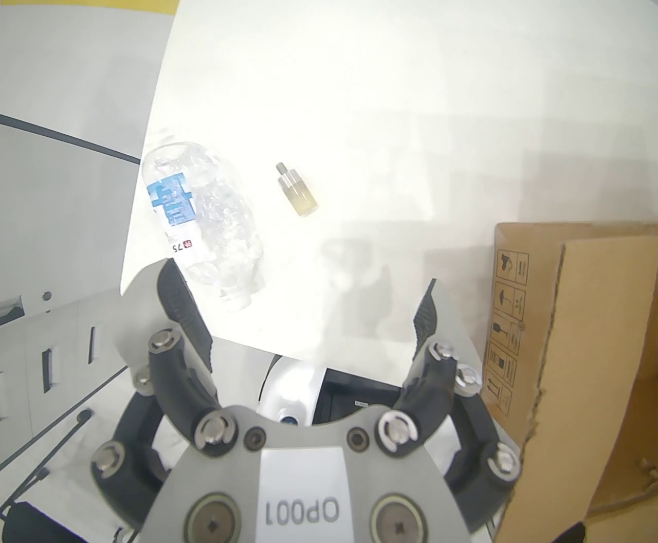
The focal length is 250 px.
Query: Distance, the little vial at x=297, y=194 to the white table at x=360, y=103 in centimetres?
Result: Approx. 12.3 centimetres
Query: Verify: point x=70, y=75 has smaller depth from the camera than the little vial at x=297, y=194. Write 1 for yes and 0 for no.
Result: 0
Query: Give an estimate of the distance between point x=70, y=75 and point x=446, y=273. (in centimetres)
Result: Approx. 139.7 centimetres
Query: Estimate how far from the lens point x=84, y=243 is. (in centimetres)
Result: Approx. 55.6 centimetres
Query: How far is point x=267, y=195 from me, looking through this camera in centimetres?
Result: Approx. 28.7 centimetres
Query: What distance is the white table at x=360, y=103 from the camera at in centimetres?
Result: Approx. 26.8 centimetres
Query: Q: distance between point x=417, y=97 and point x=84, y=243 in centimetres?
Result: Approx. 73.4 centimetres
